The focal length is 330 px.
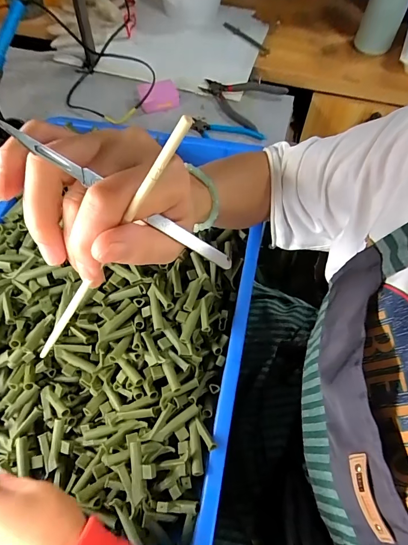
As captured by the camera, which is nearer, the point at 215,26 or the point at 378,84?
the point at 378,84

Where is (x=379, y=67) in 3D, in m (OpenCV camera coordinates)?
(0.391, -0.448, 0.773)

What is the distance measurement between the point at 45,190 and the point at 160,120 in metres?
0.622

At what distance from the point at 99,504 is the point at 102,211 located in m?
0.302

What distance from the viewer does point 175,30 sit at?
33.82 inches

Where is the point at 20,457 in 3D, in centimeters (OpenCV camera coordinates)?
(-19.2, 19.5, 33.8)

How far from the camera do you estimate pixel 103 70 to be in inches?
31.68

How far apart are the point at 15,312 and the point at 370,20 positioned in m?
0.886

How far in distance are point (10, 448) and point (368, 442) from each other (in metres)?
0.364

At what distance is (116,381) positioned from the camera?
36.6 centimetres

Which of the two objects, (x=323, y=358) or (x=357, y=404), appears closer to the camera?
(x=357, y=404)

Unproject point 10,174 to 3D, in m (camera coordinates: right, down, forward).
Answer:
(-0.093, -0.046, 0.169)

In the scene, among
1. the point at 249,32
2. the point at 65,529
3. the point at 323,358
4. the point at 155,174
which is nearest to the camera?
the point at 155,174

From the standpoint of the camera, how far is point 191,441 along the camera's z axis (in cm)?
32.3

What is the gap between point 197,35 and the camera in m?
0.862

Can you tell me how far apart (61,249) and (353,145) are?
0.897 ft

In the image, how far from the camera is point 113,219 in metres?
0.160

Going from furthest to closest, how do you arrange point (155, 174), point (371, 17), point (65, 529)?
point (371, 17) > point (65, 529) > point (155, 174)

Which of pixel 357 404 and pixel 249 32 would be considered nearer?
pixel 357 404

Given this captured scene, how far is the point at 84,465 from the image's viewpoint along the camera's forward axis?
1.102ft

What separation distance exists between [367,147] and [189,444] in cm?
32.5

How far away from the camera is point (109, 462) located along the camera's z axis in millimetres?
317

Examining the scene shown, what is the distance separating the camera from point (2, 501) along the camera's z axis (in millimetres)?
232
